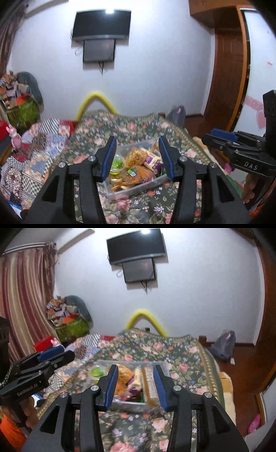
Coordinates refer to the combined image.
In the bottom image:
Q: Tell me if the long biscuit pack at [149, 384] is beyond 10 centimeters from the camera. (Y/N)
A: Y
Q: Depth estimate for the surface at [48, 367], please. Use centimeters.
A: Looks like 9.9 centimeters.
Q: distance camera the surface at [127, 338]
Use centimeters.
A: Maybe 65.9 centimeters.
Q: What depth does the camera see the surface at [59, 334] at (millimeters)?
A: 1441 millimeters.
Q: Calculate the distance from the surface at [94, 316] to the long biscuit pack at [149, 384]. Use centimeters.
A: ~165.4 centimeters
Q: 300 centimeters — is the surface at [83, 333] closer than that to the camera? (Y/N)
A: Y
